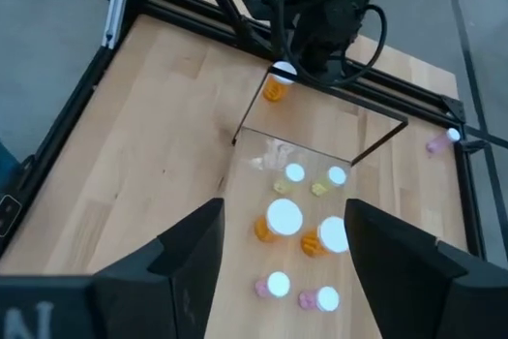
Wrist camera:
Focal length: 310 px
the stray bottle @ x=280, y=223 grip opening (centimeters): 3.9
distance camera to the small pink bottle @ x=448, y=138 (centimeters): 62.1
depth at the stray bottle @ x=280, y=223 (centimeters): 37.4
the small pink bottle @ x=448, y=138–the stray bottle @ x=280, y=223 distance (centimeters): 45.2
